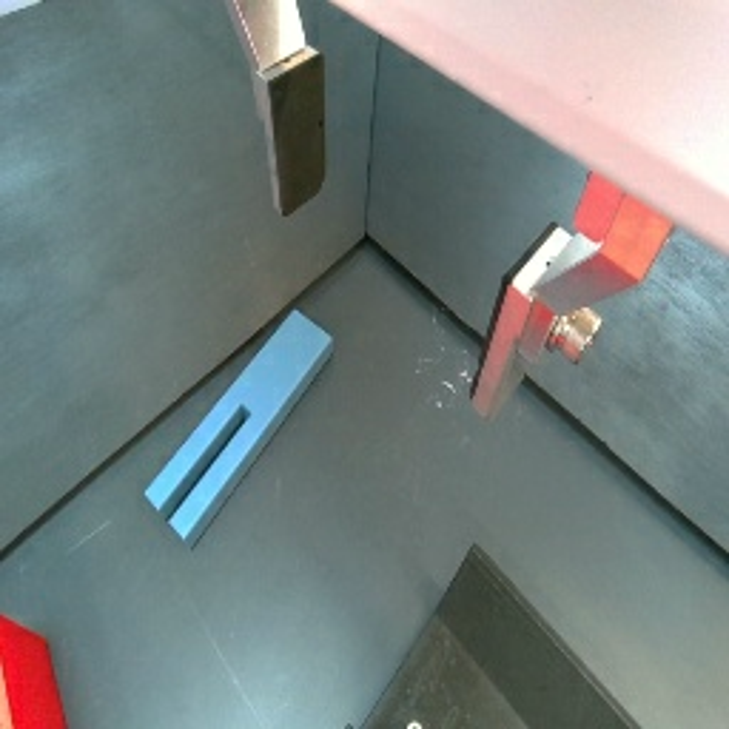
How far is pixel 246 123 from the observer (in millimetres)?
346

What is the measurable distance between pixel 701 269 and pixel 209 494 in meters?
0.336

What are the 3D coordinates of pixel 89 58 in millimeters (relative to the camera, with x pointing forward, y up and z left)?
(291, 153, 176)

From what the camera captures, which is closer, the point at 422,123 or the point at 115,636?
the point at 115,636

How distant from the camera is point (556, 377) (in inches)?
12.82

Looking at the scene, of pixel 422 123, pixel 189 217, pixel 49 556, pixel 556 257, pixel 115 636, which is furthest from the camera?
pixel 422 123

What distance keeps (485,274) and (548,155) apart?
0.260 feet

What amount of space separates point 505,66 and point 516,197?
0.299 m

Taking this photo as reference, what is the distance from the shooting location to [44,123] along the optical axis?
0.280 m

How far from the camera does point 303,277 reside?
378mm

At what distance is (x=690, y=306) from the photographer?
28.7 centimetres

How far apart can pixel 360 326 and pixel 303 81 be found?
24.8cm

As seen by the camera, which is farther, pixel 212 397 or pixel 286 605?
pixel 212 397

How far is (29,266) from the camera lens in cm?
27.9

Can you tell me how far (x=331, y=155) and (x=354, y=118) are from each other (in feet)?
0.120

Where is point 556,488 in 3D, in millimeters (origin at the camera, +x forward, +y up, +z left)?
(306, -63, -138)

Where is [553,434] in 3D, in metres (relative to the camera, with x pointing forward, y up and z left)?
(0.326, -0.037, -0.145)

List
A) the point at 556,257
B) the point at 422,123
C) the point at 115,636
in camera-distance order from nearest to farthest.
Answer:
the point at 556,257, the point at 115,636, the point at 422,123

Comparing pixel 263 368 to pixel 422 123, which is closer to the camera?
pixel 263 368

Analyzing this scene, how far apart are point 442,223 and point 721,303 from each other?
194mm

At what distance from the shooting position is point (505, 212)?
347 mm

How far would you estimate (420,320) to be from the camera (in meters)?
0.376

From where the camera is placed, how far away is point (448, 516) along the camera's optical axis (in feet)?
0.975
